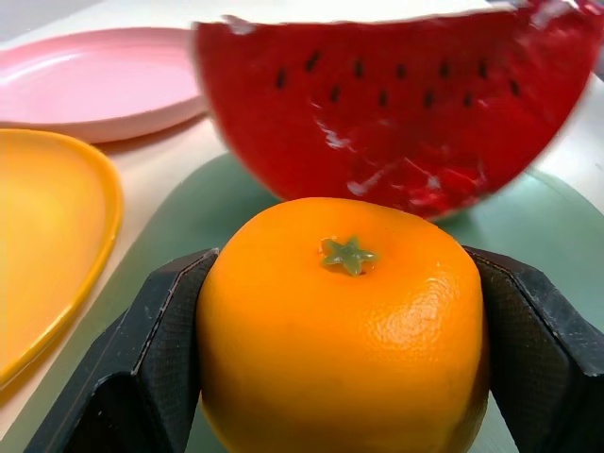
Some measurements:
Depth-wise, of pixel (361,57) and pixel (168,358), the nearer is pixel (168,358).
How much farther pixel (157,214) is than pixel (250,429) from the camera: 110 mm.
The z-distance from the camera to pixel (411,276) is 73 mm.
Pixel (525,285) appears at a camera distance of 69 mm.
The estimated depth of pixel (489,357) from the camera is 77 mm.
